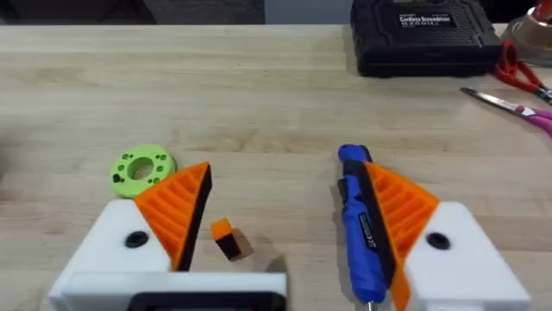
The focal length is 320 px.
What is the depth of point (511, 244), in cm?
39.2
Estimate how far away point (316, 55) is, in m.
0.589
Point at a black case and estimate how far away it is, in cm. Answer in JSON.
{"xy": [423, 39], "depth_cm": 51.1}
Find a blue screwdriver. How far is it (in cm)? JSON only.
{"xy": [358, 225], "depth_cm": 37.2}
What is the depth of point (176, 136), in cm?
50.3
